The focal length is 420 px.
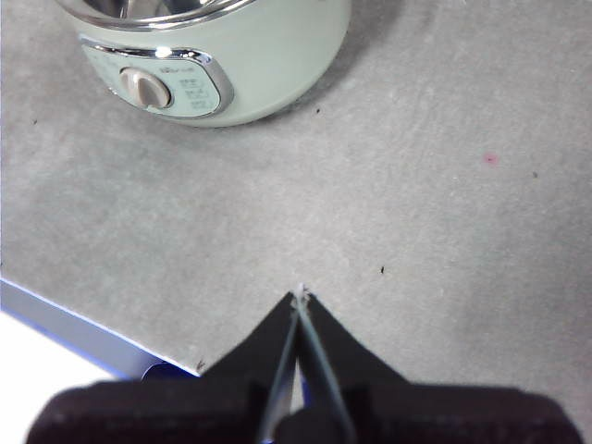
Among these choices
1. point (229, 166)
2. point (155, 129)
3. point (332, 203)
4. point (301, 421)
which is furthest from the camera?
point (155, 129)

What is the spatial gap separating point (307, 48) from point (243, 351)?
11.82 inches

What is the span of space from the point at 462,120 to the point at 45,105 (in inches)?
16.63

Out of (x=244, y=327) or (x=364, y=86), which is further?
(x=364, y=86)

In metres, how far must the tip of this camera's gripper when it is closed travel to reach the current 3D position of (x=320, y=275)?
0.207

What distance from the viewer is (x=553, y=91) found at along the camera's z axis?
0.365 meters

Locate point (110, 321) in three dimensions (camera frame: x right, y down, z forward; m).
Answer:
(-0.161, 0.084, 0.349)

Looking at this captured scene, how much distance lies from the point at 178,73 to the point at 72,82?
212 mm

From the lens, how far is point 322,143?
15.04 inches

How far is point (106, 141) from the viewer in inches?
16.42

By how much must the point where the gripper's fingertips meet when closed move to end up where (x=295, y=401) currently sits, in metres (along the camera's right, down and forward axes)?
(-0.004, 0.078, 0.107)

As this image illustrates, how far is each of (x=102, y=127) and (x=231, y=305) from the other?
0.771 ft

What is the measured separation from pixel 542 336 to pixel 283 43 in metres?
0.287

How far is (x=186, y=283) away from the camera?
353mm

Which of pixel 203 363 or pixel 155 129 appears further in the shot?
pixel 155 129

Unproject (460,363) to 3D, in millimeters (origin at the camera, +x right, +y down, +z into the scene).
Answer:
(112, 102, 301)

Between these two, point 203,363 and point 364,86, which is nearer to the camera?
point 203,363

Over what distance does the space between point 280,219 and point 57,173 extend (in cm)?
23.1

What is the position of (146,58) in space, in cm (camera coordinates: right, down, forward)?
(-11.4, -11.8, 30.4)

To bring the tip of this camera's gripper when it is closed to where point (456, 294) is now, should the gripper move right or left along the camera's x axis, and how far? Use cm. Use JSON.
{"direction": "right", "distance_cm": 11.6}

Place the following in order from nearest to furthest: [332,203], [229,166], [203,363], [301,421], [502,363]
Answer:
[301,421] < [502,363] < [203,363] < [332,203] < [229,166]

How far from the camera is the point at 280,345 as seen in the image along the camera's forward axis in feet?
0.305

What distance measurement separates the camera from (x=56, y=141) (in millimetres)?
426

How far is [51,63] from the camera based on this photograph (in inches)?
18.35

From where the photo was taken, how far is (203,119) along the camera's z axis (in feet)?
1.223

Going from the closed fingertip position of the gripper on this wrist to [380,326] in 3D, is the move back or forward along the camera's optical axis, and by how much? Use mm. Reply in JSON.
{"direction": "forward", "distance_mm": 184}

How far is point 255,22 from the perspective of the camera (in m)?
0.293
